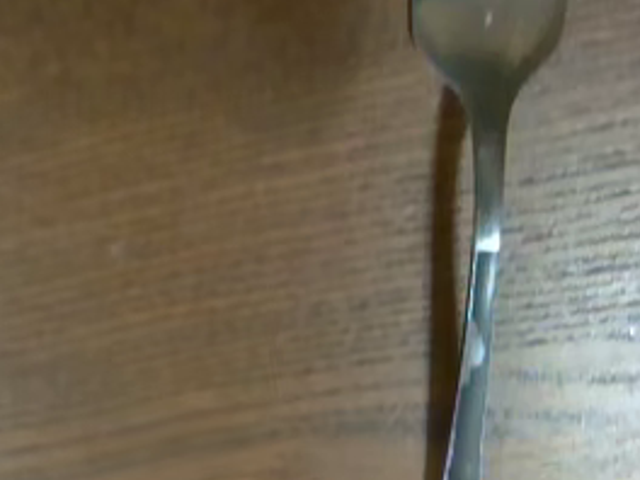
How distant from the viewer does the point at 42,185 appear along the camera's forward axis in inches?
5.40

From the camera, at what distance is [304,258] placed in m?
0.148

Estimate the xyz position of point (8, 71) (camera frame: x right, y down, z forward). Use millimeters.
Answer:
(-52, -28, 127)

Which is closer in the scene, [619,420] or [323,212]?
[323,212]

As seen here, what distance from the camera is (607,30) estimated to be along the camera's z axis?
0.131 m

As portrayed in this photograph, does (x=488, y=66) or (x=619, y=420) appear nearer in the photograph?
(x=488, y=66)

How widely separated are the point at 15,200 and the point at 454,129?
7.9cm

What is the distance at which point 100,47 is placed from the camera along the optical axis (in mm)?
126

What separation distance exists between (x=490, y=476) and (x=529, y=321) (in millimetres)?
40

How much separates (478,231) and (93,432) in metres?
0.089

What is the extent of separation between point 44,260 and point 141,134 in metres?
0.032

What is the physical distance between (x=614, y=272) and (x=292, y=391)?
0.067m

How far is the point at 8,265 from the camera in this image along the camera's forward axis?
0.144 meters

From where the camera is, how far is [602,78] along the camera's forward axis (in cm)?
13.5

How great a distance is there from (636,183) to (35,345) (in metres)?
0.117

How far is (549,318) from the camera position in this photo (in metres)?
0.157

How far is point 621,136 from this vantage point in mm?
140

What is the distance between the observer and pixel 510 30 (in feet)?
0.426

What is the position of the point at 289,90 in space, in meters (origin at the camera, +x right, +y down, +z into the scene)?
(-0.005, -0.025, 0.132)

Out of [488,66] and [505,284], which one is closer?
[488,66]

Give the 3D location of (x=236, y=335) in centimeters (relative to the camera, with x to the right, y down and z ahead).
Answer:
(-1.7, 1.9, 15.5)
